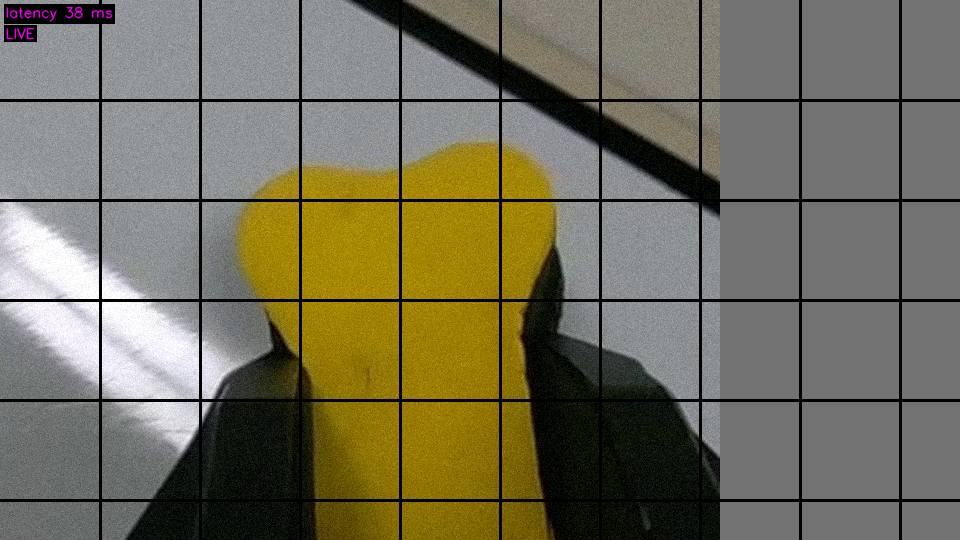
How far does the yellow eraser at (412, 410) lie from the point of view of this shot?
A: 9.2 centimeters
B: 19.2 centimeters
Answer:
A
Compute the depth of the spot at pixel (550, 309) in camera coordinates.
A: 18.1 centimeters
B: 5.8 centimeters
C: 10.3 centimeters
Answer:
C
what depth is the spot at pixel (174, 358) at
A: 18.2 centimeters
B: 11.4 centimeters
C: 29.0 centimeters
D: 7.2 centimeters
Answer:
B
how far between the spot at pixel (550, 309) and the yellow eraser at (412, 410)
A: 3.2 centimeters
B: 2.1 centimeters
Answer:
B
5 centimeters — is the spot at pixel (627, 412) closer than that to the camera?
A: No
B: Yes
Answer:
A
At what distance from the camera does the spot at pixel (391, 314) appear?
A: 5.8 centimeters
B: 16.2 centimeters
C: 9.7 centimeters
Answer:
C
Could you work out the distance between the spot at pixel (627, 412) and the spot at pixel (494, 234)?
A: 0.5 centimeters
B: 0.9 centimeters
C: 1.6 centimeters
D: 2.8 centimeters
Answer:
D
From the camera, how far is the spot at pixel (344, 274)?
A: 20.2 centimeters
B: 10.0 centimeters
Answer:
B
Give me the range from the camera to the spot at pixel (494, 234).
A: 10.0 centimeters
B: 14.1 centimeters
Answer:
A
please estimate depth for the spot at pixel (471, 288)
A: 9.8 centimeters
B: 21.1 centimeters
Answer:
A
